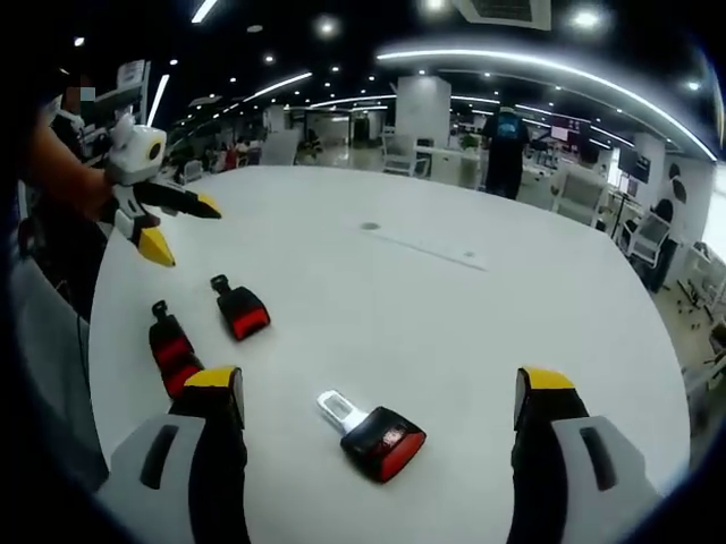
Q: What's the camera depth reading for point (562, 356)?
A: 21 cm
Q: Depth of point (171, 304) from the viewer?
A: 28 cm
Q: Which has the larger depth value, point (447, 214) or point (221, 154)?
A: point (221, 154)
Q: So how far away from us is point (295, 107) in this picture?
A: 484 cm
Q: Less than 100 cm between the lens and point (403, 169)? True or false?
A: false
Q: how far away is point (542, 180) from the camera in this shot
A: 217 cm
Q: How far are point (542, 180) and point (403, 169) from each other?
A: 175 cm
